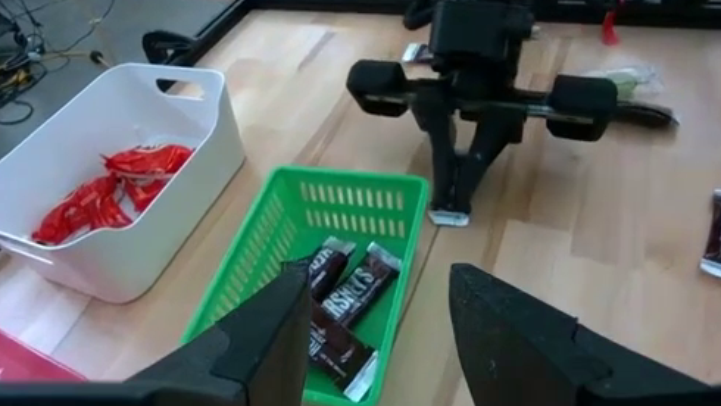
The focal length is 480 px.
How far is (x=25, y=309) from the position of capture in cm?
35.9

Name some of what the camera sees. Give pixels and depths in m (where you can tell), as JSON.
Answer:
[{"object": "white bin", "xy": [181, 116], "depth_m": 0.450}, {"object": "green bin", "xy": [249, 289]}, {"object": "tabletop", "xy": [511, 233], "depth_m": 0.341}]

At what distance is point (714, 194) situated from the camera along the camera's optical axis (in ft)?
1.095

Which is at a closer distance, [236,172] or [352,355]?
[352,355]

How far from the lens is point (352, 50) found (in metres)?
0.541

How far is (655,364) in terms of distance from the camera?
2.55 inches

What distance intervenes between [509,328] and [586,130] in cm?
29.8

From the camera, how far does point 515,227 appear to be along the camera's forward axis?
343 mm

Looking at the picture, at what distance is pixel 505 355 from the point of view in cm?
7.8

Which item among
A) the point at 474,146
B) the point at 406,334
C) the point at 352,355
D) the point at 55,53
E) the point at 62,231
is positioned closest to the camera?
the point at 352,355

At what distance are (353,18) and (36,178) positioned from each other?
15.60 inches

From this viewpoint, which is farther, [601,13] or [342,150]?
[601,13]

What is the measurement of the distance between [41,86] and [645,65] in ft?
9.848

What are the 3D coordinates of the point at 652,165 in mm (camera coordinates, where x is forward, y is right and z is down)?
(363, 217, -28)

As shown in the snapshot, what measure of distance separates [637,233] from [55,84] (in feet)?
9.847

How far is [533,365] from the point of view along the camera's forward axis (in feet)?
0.230

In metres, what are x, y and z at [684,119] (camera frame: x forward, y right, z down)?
(0.390, 0.259, -0.067)

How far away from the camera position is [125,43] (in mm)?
2749
